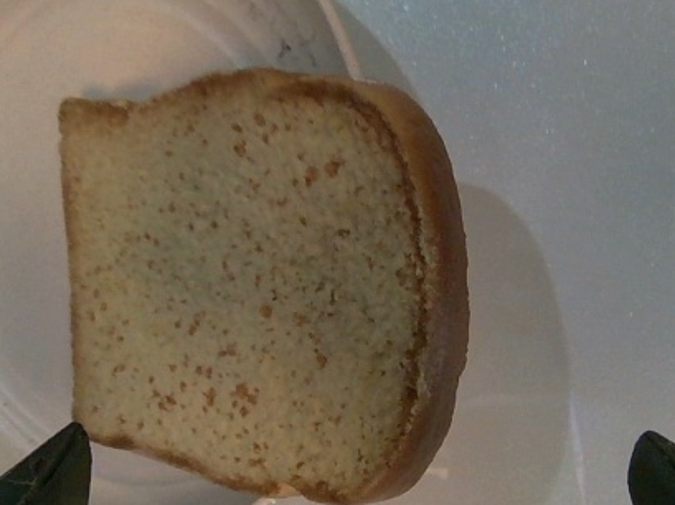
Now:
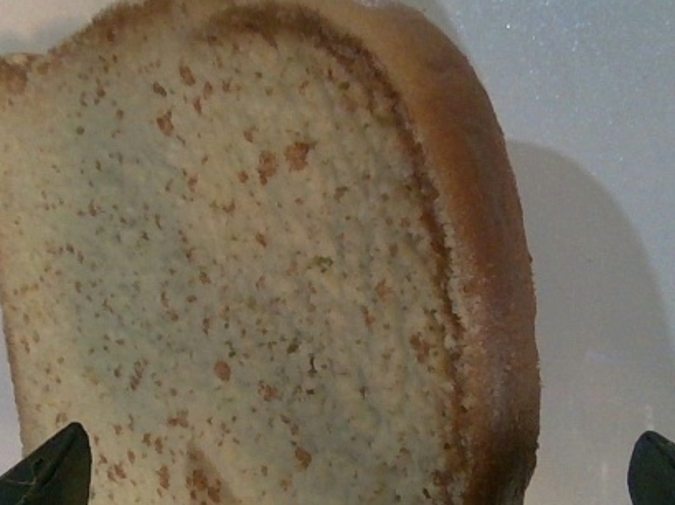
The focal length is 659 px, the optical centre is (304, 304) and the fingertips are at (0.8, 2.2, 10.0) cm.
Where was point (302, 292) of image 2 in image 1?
[329, 252]
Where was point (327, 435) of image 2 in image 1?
[339, 340]
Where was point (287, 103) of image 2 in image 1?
[328, 138]
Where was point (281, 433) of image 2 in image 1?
[307, 345]
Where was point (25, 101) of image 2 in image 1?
[123, 132]
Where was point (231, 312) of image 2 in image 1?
[278, 269]
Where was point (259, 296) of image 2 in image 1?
[299, 257]
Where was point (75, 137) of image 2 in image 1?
[164, 158]
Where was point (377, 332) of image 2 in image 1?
[375, 271]
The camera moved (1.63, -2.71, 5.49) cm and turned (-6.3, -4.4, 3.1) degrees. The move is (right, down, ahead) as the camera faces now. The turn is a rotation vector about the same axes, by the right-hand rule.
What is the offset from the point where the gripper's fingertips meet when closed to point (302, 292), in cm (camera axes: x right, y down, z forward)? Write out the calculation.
Match in image 1: (329, 252)
Lens distortion: small
Corrected for the turn = (329, 252) rotated by (6.3, 4.4, -3.1) degrees = (376, 175)
Parallax in y = 175 - 292 = -117 px
Pixels from centre = 175 - 304 = -129 px
Depth = (focal length * move down - pixels from centre * move ahead) / parallax = (659 * (-2.71) - (-129) * 5.49) / (-117) = (-1785.89 - (-708.21)) / (-117) = -1077.68 / (-117) = 9.2 cm
Right of the camera = (x - centre x) * depth / focal length = (302 - 304) * 9.2 / 659 = 0.0 cm
Down from the camera = (y - centre y) * depth / focal length = (292 - 304) * 9.2 / 659 = -0.2 cm
From the fingertips = (right, down, depth) - fingertips = (0.0, -0.2, 9.2) - (0.8, 2.2, 10.0) = (-0.8, -2.4, -0.8) cm
Would closing now pinch that exact spot? no
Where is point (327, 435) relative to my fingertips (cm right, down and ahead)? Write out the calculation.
Match in image 1: (339, 340)
Lens distortion: small
Corrected for the turn = (339, 340) rotated by (6.3, 4.4, -3.1) degrees = (390, 264)
Parallax in y = 264 - 435 = -171 px
Pixels from centre = 264 - 304 = -40 px
Depth = (focal length * move down - pixels from centre * move ahead) / parallax = (659 * (-2.71) - (-40) * 5.49) / (-171) = (-1785.89 - (-219.6)) / (-171) = -1566.29 / (-171) = 9.2 cm
Right of the camera = (x - centre x) * depth / focal length = (327 - 304) * 9.2 / 659 = 0.3 cm
Down from the camera = (y - centre y) * depth / focal length = (435 - 304) * 9.2 / 659 = 1.8 cm
From the fingertips = (right, down, depth) - fingertips = (0.3, 1.8, 9.2) - (0.8, 2.2, 10.0) = (-0.5, -0.4, -0.8) cm
Would closing now pinch that exact spot? yes
